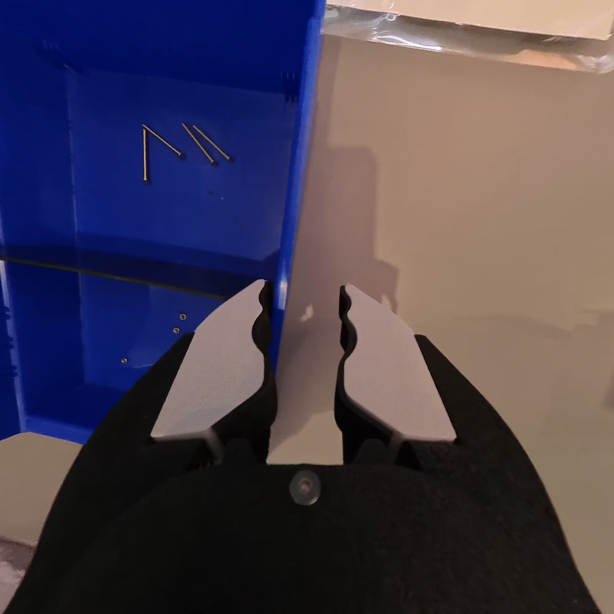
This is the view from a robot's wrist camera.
**Question:** distance from camera to the surface at (31, 183)?
**Answer:** around 0.182m

**Question:** Does the camera see the surface at (613, 613) from a shorter distance than the surface at (274, 10)? Write 1 for yes and 0 for no.
**Answer:** 0

**Question:** The surface at (442, 358) vs the surface at (537, 393): is the first one nearer the camera? Write 1 for yes and 0 for no.
**Answer:** 1

**Question:** Let me know the depth of the surface at (323, 546).
**Answer:** around 0.042m

**Question:** Let me know the depth of the surface at (432, 111).
**Answer:** around 0.172m

**Question:** need distance the surface at (274, 10) to the surface at (432, 111)
**Answer:** around 0.112m

**Question:** The surface at (31, 183) from the surface at (323, 546), distance?
**Answer:** around 0.271m

